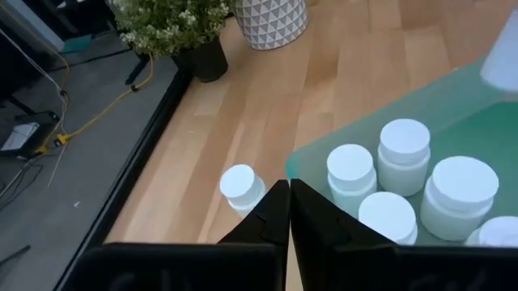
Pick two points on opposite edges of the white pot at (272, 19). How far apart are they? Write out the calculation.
Physical span ~ 12.4 cm
Edges: (239, 25), (307, 25)
Span in the image = 307 - 239 = 68 px
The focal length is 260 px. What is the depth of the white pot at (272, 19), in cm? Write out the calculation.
Depth = focal length * physical span / span in the image = 260 * 12.4 / 68 = 47.4 cm
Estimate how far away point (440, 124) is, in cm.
27.1
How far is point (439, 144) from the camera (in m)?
0.27
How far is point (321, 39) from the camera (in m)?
0.45
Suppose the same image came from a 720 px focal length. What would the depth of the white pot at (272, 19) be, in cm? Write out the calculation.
Depth = focal length * physical span / span in the image = 720 * 12.4 / 68 = 131.3 cm
